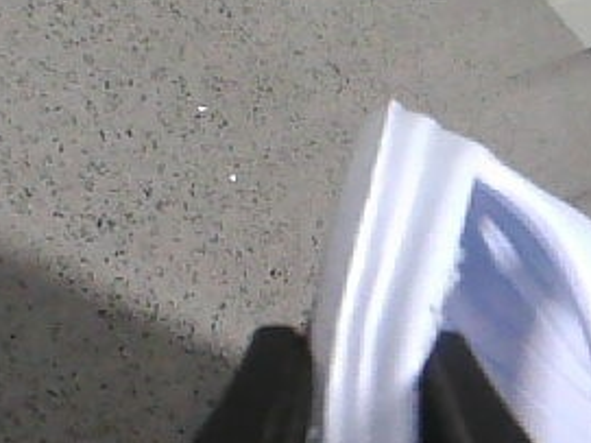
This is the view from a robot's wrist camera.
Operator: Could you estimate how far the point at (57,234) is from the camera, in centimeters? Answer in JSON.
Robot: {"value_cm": 32.0}
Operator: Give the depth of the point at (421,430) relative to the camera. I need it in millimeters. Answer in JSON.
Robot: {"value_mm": 100}
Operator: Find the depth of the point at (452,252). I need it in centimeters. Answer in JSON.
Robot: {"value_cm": 11.5}
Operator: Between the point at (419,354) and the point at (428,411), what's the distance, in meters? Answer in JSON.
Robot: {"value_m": 0.007}
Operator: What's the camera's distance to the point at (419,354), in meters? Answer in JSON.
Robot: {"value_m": 0.105}
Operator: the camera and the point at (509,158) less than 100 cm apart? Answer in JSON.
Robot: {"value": true}
